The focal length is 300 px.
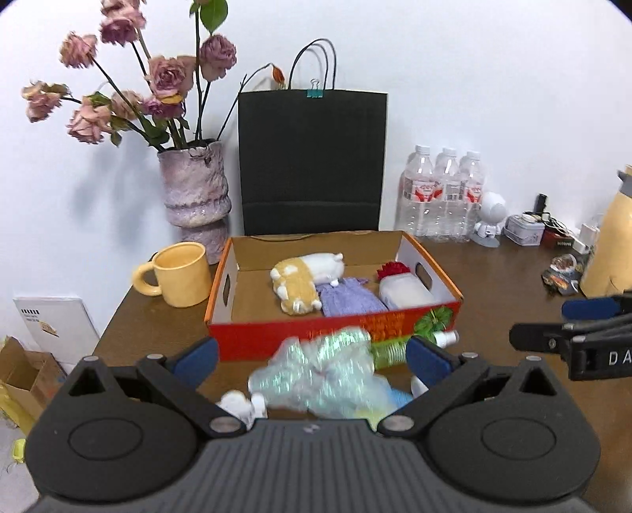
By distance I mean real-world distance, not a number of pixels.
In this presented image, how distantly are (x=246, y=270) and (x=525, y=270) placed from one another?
608 mm

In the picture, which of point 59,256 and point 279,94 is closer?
point 279,94

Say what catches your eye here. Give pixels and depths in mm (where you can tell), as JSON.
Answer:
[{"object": "white container", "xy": [403, 292], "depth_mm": 423}, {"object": "yellow jug", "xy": [613, 245]}, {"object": "black paper bag", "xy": [312, 161], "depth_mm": 480}, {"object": "yellow mug", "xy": [181, 274], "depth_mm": 422}, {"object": "plush corgi", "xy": [299, 282], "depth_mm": 427}, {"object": "purple knitted pouch", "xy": [347, 297], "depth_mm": 450}]

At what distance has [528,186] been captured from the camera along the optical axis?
2.126ft

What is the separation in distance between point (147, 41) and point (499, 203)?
2.865 feet

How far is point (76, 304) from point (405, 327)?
3.033 ft

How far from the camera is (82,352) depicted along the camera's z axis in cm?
80.0

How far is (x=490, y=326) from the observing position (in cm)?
40.2

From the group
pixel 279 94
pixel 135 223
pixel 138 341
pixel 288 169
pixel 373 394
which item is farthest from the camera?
pixel 135 223

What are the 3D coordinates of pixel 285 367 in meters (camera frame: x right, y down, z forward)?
(-0.029, 0.105, 0.292)

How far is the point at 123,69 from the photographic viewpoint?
0.423 metres

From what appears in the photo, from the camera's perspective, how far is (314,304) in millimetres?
413

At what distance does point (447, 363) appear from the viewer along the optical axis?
0.099 m

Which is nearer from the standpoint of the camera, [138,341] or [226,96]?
[138,341]

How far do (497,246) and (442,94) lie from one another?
1.308 feet

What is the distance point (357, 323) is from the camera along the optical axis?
0.339 meters

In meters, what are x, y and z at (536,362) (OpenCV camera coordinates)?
(0.075, 0.032, 0.074)

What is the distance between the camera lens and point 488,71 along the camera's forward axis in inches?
19.12
